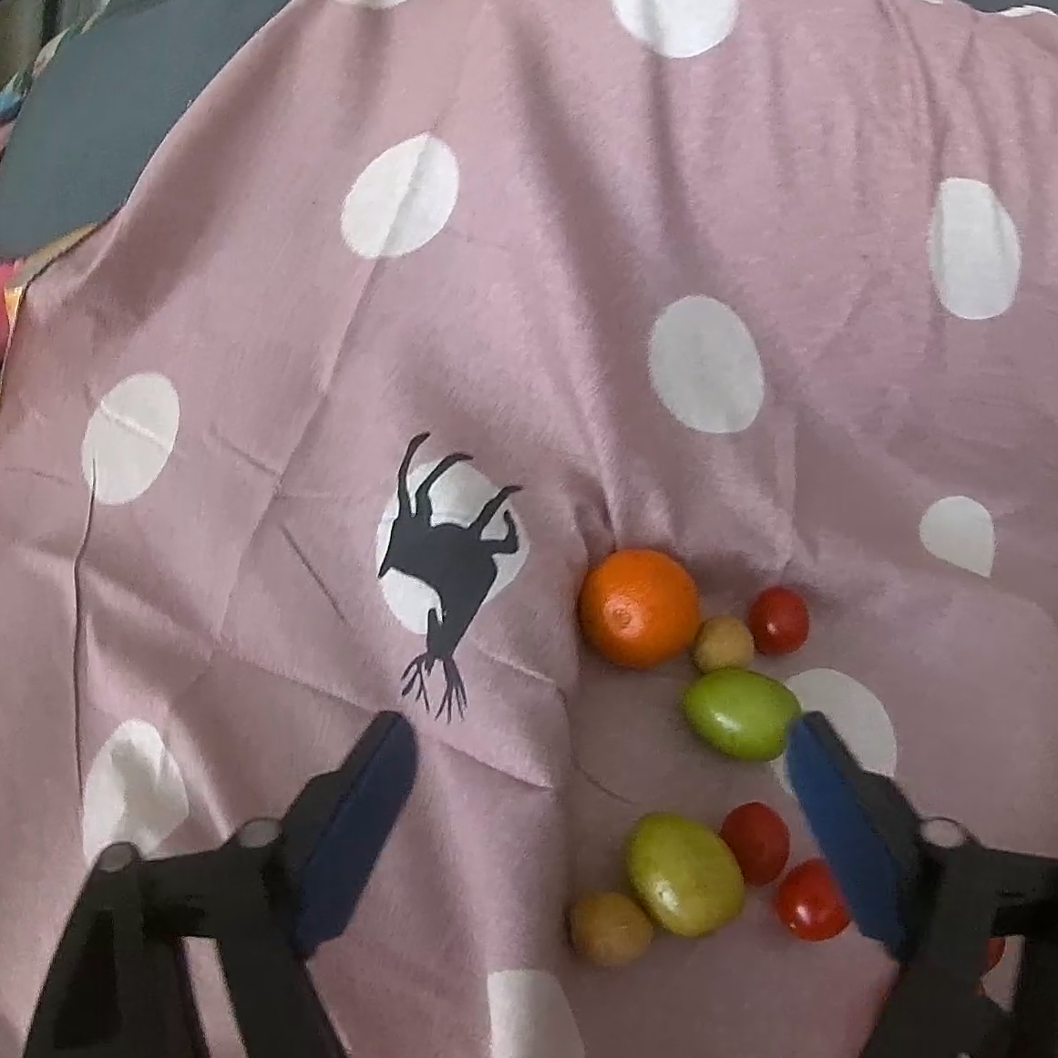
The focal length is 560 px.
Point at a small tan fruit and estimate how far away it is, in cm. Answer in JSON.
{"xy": [726, 644], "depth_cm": 21.7}
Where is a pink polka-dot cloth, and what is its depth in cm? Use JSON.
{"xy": [833, 286], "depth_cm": 23.4}
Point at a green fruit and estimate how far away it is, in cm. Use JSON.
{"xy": [686, 878], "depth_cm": 14.8}
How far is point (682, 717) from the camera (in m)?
0.214
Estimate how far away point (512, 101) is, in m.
0.186
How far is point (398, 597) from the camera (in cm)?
20.3
